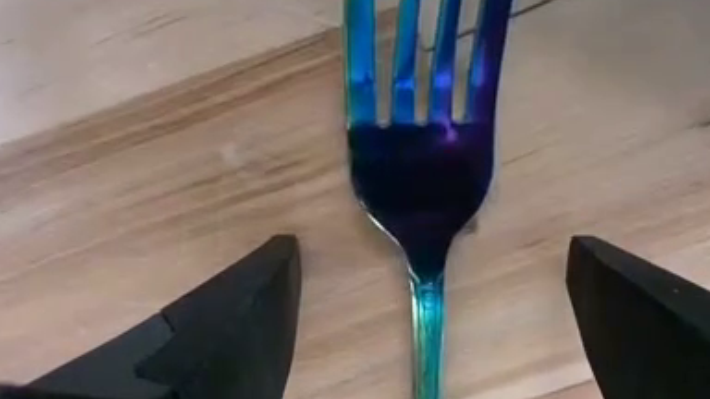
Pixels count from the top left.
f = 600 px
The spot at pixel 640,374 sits 8.3 centimeters from the camera.
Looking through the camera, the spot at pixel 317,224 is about 10.0 centimeters away.
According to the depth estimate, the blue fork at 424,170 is 9.3 centimeters from the camera.
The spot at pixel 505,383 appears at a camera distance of 11.9 centimeters.
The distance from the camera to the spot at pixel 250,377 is 8.0 centimeters.
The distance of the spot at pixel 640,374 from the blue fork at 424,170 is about 4.2 centimeters.
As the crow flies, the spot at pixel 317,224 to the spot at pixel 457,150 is 2.6 centimeters.
